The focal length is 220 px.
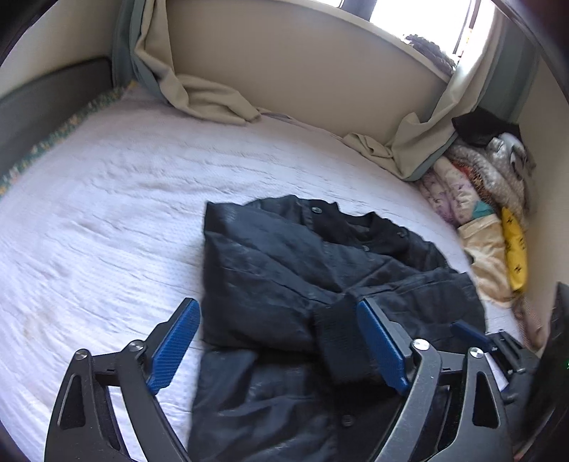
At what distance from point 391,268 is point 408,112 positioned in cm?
81.1

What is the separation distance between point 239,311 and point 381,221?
34.4cm

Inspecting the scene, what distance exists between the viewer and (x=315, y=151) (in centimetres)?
62.4

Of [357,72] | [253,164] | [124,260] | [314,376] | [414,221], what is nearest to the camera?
[314,376]

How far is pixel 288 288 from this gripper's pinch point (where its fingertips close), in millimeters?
99

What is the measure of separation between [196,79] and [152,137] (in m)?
0.335

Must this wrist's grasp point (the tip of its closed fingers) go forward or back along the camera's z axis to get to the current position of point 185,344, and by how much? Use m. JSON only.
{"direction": "back", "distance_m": 0.037}

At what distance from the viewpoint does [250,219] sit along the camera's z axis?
0.859 feet

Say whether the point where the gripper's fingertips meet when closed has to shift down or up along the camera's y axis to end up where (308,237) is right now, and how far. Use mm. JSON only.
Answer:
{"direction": "up", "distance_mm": 40}

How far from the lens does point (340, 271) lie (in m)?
0.286

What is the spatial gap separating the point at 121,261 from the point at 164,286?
0.074 metres

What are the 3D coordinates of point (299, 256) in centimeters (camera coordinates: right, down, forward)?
(2.6, 1.8, 26.5)

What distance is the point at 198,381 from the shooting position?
0.158m

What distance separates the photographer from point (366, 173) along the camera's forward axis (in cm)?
63.6

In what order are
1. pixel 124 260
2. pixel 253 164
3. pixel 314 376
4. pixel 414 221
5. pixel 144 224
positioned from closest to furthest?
pixel 314 376, pixel 124 260, pixel 144 224, pixel 253 164, pixel 414 221

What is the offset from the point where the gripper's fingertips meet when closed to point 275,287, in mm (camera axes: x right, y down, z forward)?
(-2, 12, 90)

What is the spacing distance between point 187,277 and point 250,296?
0.319 ft

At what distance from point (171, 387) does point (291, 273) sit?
182mm

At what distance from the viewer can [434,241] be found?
488mm

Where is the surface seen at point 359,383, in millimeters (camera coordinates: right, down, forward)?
(83, 144, 177)

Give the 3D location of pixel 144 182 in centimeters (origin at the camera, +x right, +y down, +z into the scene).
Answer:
(-24.6, -11.0, 34.3)

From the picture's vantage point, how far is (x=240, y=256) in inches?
8.96

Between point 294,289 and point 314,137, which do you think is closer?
point 294,289

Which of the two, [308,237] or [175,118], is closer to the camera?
[308,237]

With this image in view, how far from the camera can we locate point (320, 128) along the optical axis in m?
0.799

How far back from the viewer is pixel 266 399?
0.535ft

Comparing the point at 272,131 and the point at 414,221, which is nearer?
the point at 414,221
